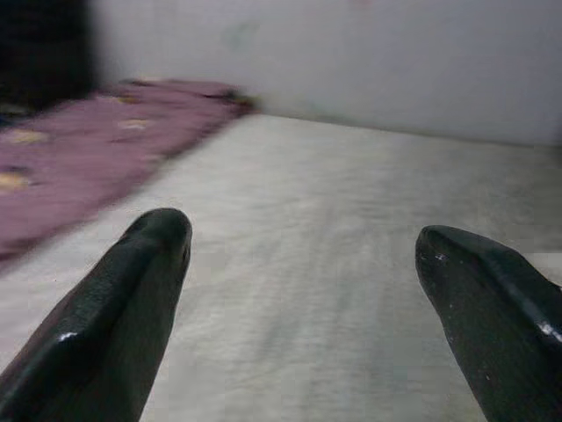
* **depth of the spot at pixel x=90, y=294:** 0.063 m.
* **depth of the blanket at x=79, y=149:** 0.984 m.
* **depth of the spot at pixel x=102, y=292:** 0.064 m.
* **depth of the spot at pixel x=124, y=258:** 0.073 m.
